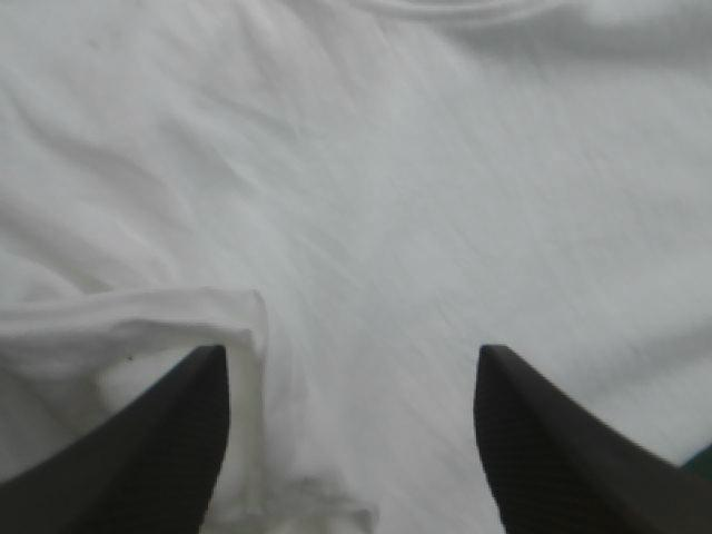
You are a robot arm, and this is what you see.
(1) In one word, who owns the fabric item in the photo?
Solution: Unknown.
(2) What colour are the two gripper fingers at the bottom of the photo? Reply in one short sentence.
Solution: The gripper fingers are black.
(3) How far does the T-shirt located at (x=366, y=188) sit from point (x=110, y=178) in centimeters?
Solution: 7.4 centimetres.
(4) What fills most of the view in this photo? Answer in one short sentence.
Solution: A slightly wrinkled piece of fabric fills most of the view.
(5) Depth reading at the T-shirt located at (x=366, y=188) in centimeters?
Solution: 17.2 centimetres.
